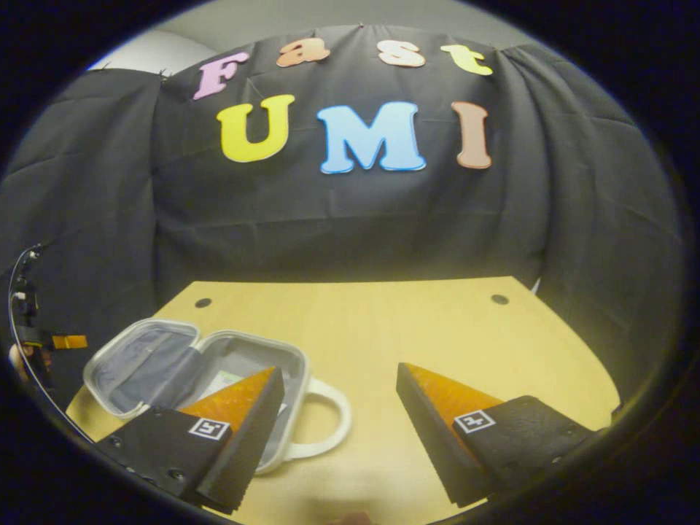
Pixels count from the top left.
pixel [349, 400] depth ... 299mm
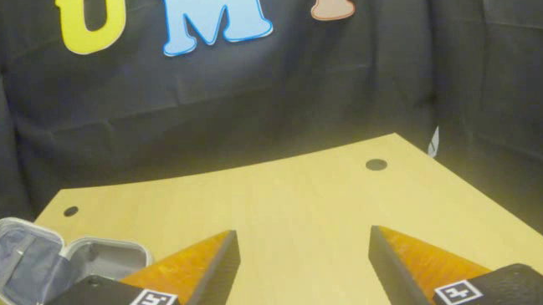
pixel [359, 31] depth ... 658mm
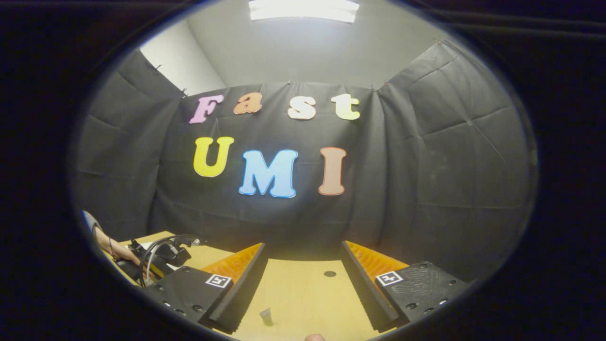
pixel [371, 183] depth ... 735mm
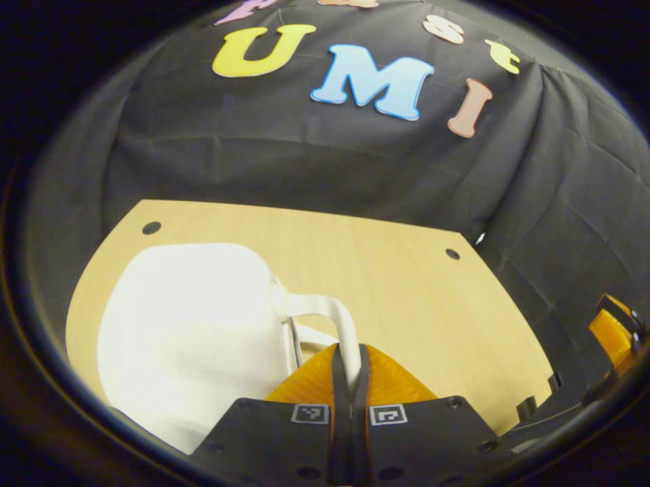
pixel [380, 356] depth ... 118mm
